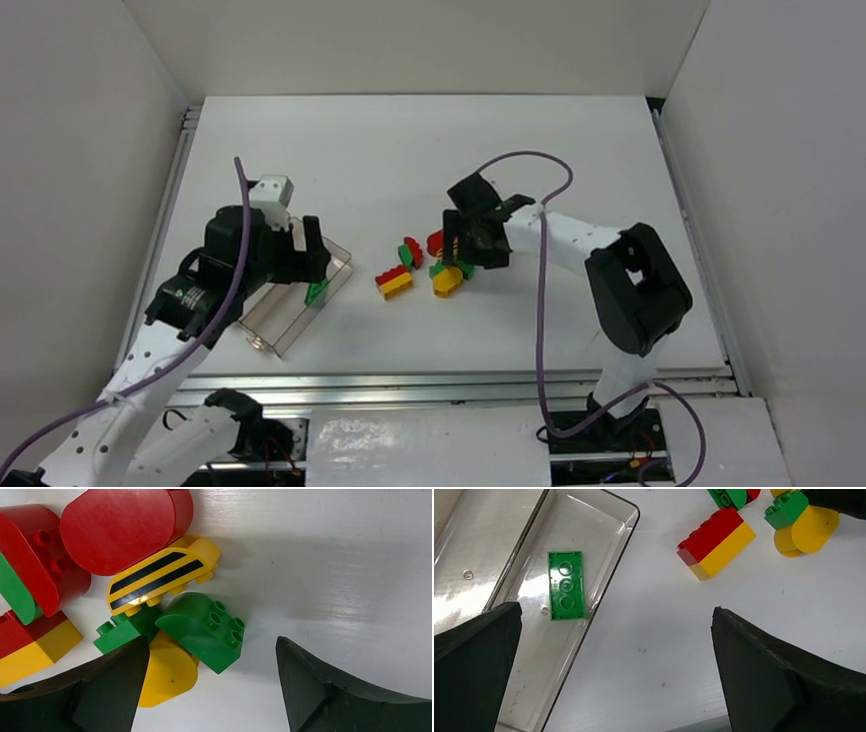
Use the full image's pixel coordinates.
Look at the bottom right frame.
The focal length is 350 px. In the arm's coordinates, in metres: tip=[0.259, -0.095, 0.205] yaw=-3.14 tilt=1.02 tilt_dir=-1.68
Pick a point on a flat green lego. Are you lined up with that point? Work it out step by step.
Flat green lego: pixel (565, 585)
Spot straight below the gripper: (587, 615)
Offset right in the image ≈ -0.020 m
Offset up in the image ≈ 0.027 m
Image right, in the arm's axes = (cos(yaw), sin(yaw)) = (cos(-3.14), sin(-3.14)) = (-1.000, -0.002)
Image up, in the arm's axes = (-sin(yaw), cos(yaw)) = (0.002, -1.000)
Move = offset right * image right + offset up * image up = -0.020 * (-1.000, -0.002) + 0.027 * (0.002, -1.000) = (0.020, -0.027) m
New position = tip + move = (0.259, -0.095) + (0.020, -0.027) = (0.279, -0.122) m
Distance to move = sqrt(0.020^2 + (-0.027)^2) = 0.034 m
Lined up (within 0.02 m)? 0.034 >= 0.02, so no
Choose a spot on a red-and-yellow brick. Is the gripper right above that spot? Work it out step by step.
Red-and-yellow brick: pixel (716, 541)
Spot straight below the gripper: (587, 615)
Offset right in the image ≈ 0.120 m
Offset up in the image ≈ 0.071 m
Image right, in the arm's axes = (cos(yaw), sin(yaw)) = (cos(-3.14), sin(-3.14)) = (-1.000, -0.002)
Image up, in the arm's axes = (-sin(yaw), cos(yaw)) = (0.002, -1.000)
Move = offset right * image right + offset up * image up = 0.120 * (-1.000, -0.002) + 0.071 * (0.002, -1.000) = (-0.120, -0.071) m
New position = tip + move = (0.259, -0.095) + (-0.120, -0.071) = (0.139, -0.166) m
Distance to move = sqrt((-0.120)^2 + (-0.071)^2) = 0.139 m
Lined up (within 0.02 m)? 0.139 >= 0.02, so no
